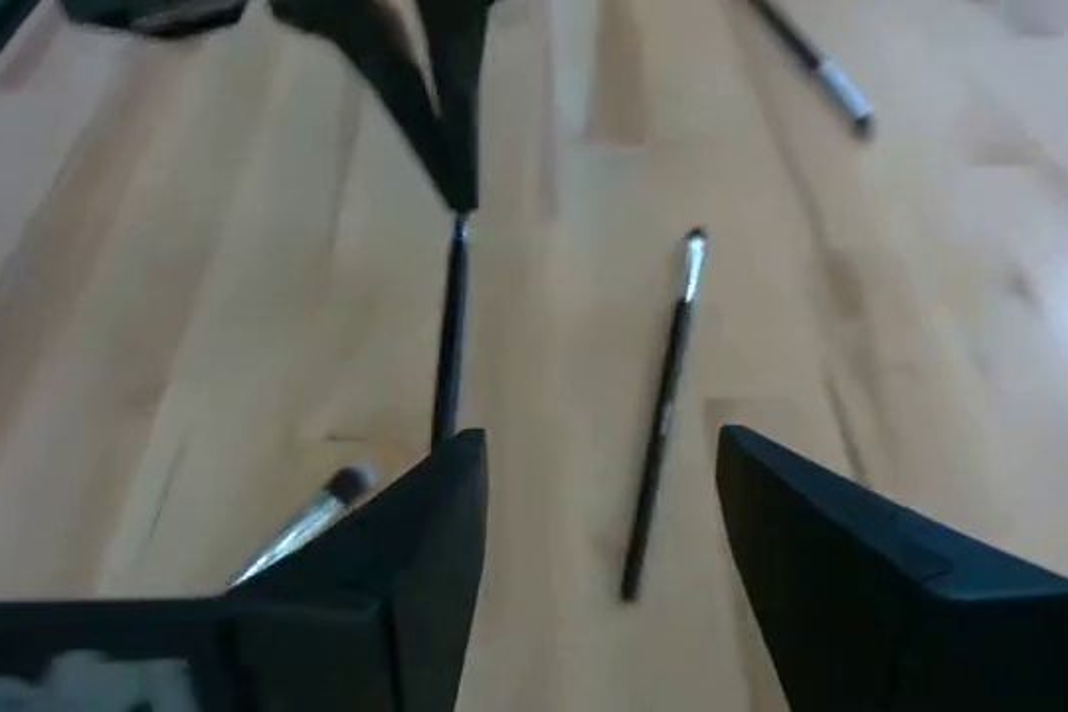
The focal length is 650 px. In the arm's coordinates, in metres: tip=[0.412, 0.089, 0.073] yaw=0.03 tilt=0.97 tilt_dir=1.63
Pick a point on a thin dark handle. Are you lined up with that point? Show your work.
Thin dark handle: at (679, 337)
Going straight down, the gripper lands at: (607, 593)
Gap right in the picture ≈ 0.029 m
Gap up in the picture ≈ 0.084 m
Picture right, in the arm's axes = (cos(yaw), sin(yaw)) = (cos(0.03), sin(0.03)) = (1.000, 0.030)
Picture up, in the arm's axes = (-sin(yaw), cos(yaw)) = (-0.030, 1.000)
Move = gap right · picture right + gap up · picture up = 0.029 · (1.000, 0.030) + 0.084 · (-0.030, 1.000) = (0.026, 0.085) m
Target = tip + move = (0.412, 0.089) + (0.026, 0.085) = (0.438, 0.174) m
Distance to move = √(0.026² + 0.085²) = 0.089 m
Lined up (within 0.02 m)? 0.089 ≥ 0.02, so no
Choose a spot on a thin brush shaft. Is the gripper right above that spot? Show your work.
Thin brush shaft: at (459, 250)
Going straight down, the gripper lands at: (607, 593)
Gap right in the picture ≈ -0.051 m
Gap up in the picture ≈ 0.127 m
Picture right, in the arm's axes = (cos(yaw), sin(yaw)) = (cos(0.03), sin(0.03)) = (1.000, 0.030)
Picture up, in the arm's axes = (-sin(yaw), cos(yaw)) = (-0.030, 1.000)
Move = gap right · picture right + gap up · picture up = -0.051 · (1.000, 0.030) + 0.127 · (-0.030, 1.000) = (-0.055, 0.125) m
Target = tip + move = (0.412, 0.089) + (-0.055, 0.125) = (0.357, 0.214) m
Distance to move = √((-0.055)² + 0.125²) = 0.137 m
Lined up (within 0.02 m)? 0.137 ≥ 0.02, so no
